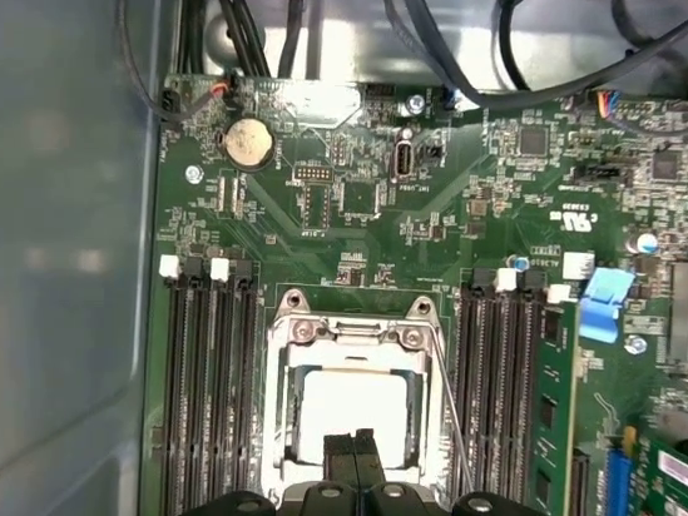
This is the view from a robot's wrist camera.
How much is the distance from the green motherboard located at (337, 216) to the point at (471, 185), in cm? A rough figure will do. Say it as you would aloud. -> six centimetres
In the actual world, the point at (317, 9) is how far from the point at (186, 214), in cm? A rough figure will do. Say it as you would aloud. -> eleven centimetres
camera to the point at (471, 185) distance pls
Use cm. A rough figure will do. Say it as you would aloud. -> twenty-two centimetres
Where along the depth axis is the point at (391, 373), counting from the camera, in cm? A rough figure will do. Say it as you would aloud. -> twenty-one centimetres
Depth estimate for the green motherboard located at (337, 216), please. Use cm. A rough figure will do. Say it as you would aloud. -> twenty-one centimetres
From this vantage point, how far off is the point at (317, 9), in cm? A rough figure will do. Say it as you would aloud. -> twenty-three centimetres
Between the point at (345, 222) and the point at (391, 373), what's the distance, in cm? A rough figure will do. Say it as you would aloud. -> seven centimetres
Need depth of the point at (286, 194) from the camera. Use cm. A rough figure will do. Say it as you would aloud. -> twenty-one centimetres
